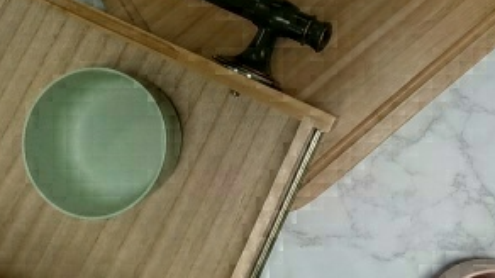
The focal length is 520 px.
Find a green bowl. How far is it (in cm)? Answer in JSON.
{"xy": [97, 143], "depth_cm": 44.4}
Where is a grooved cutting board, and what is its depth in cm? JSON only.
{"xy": [385, 41], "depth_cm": 45.6}
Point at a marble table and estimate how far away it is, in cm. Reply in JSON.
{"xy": [494, 151], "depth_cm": 45.4}
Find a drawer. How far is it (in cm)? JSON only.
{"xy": [224, 168], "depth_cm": 44.1}
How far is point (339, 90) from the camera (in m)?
0.46
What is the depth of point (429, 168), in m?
0.46
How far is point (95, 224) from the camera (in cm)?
44.6
